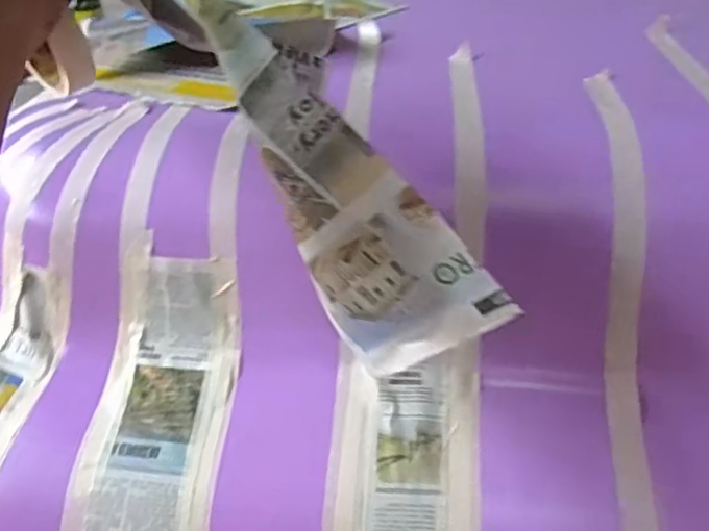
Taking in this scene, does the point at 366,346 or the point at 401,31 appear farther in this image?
the point at 401,31

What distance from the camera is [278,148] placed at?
0.41 metres

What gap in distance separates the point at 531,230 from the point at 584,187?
6.0 centimetres

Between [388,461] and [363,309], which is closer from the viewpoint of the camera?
[363,309]

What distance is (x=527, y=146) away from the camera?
2.015ft

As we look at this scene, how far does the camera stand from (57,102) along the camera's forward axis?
2.202ft

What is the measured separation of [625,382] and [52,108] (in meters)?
0.62

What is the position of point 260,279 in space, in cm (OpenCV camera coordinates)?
(-11.3, 1.6, 75.2)

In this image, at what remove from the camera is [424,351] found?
478 millimetres

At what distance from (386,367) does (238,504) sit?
1.167ft

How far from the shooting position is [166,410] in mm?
566

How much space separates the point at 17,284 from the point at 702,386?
62.1 cm

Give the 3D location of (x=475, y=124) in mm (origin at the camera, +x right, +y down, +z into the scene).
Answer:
(110, -129, 582)

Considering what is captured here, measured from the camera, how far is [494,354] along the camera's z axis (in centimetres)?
58.6

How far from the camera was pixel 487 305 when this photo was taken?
1.379 feet

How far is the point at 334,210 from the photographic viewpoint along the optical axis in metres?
0.42

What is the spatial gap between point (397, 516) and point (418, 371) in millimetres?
122

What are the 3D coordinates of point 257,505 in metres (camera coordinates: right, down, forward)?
(-0.116, 0.282, 0.750)

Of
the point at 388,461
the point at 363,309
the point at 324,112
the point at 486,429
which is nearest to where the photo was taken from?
the point at 324,112

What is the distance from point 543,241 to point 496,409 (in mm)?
159

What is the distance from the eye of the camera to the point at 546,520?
55.2cm

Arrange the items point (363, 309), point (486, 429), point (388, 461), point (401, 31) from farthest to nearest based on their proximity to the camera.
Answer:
point (401, 31) → point (486, 429) → point (388, 461) → point (363, 309)

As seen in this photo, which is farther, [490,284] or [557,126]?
[557,126]
